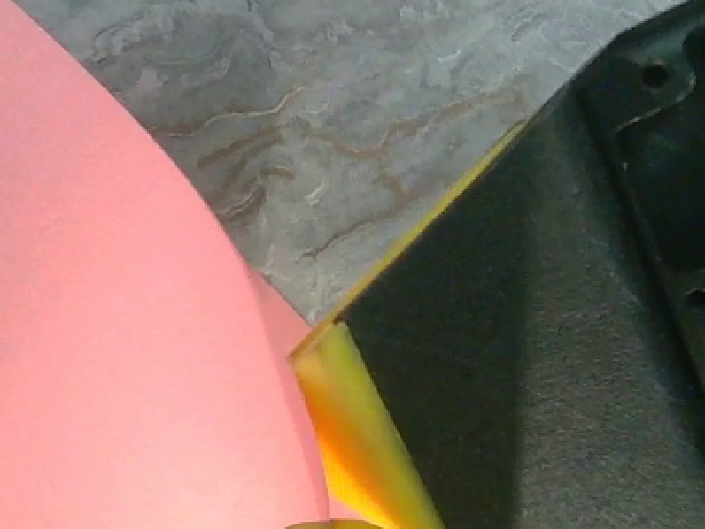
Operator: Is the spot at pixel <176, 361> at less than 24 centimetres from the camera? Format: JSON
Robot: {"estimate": true}
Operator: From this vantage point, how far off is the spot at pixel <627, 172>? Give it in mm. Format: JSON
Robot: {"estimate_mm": 81}
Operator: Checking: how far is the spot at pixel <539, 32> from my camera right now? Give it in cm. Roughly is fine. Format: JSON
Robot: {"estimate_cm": 21}
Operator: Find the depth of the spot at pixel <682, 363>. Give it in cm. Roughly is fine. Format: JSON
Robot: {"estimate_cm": 8}
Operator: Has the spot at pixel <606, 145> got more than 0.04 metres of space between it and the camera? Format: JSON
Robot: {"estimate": true}
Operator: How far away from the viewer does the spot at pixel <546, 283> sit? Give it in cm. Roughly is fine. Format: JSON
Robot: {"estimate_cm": 8}
